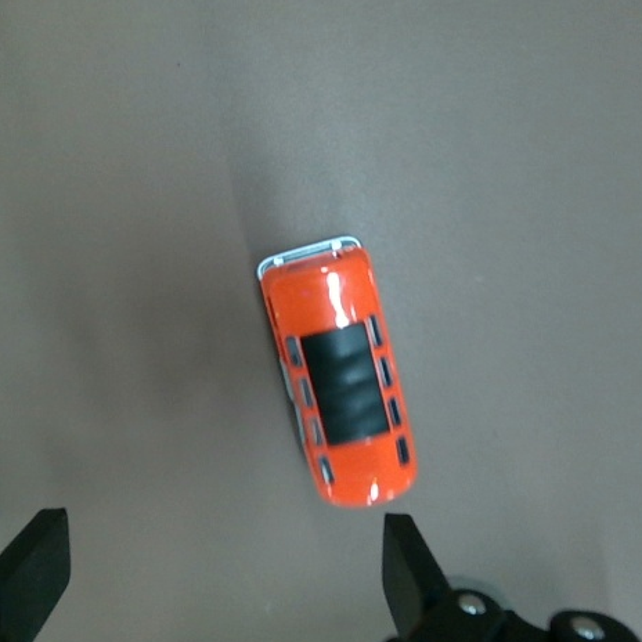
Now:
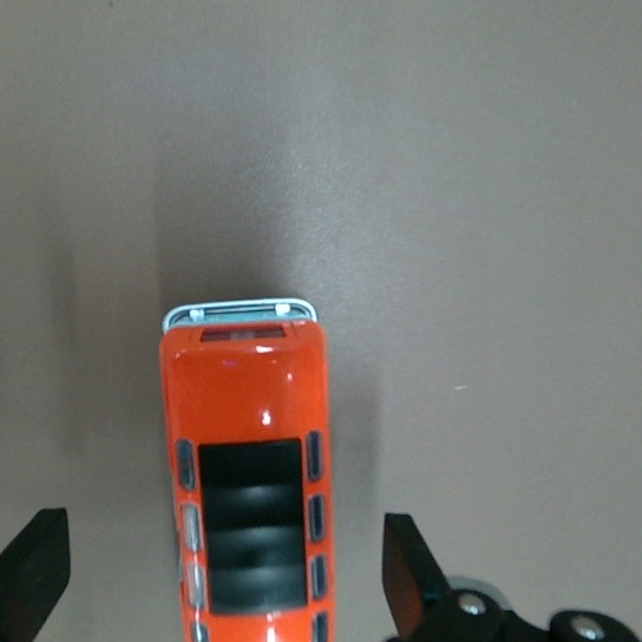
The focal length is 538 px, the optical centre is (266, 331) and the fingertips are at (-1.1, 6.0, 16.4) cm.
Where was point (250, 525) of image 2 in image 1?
[342, 383]
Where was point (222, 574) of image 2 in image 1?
[330, 419]
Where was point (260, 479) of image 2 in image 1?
[343, 352]
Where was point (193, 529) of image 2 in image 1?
[305, 393]
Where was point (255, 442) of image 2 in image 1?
[335, 328]
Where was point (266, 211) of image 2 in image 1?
[311, 180]
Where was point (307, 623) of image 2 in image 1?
[393, 444]
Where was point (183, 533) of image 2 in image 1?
[299, 398]
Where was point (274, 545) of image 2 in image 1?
[361, 394]
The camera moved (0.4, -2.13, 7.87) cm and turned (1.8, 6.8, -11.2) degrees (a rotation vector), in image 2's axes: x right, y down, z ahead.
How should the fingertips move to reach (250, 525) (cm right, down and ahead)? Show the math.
In image 1: (342, 383)
Lens distortion: small
With the camera's turn undone = (342, 383) rotated by (-1.8, -6.8, 11.2) degrees = (265, 407)
Parallax in y = 407 − 525 = -118 px
Pixels from centre = 407 − 331 = 76 px
Depth = (focal length × move down − pixels from centre × move ahead) / parallax = (538 × (-2.13) − 76 × 7.87) / (-118) = (-1145.94 − 598.12) / (-118) = -1744.06 / (-118) = 14.8 cm
Right of the camera = (x − centre x) × depth / focal length = (250 − 266) × 14.8 / 538 = -0.4 cm
Down from the camera = (y − centre y) × depth / focal length = (525 − 331) × 14.8 / 538 = 5.3 cm
From the fingertips = (right, down, depth) − fingertips = (-0.4, 5.3, 14.8) − (-1.1, 6.0, 16.4) = (0.7, -0.7, -1.6) cm
Between the fingers? yes
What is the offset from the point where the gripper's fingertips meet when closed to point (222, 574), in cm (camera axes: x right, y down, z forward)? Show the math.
In image 1: (330, 419)
Lens distortion: small
With the camera's turn undone = (330, 419) rotated by (-1.8, -6.8, 11.2) degrees = (247, 440)
Parallax in y = 440 − 574 = -134 px
Pixels from centre = 440 − 331 = 109 px
Depth = (focal length × move down − pixels from centre × move ahead) / parallax = (538 × (-2.13) − 109 × 7.87) / (-134) = (-1145.94 − 857.83) / (-134) = -2003.77 / (-134) = 15.0 cm
Right of the camera = (x − centre x) × depth / focal length = (222 − 266) × 15.0 / 538 = -1.2 cm
Down from the camera = (y − centre y) × depth / focal length = (574 − 331) × 15.0 / 538 = 6.8 cm
From the fingertips = (right, down, depth) − fingertips = (-1.2, 6.8, 15.0) − (-1.1, 6.0, 16.4) = (-0.1, 0.8, -1.4) cm
Between the fingers? yes
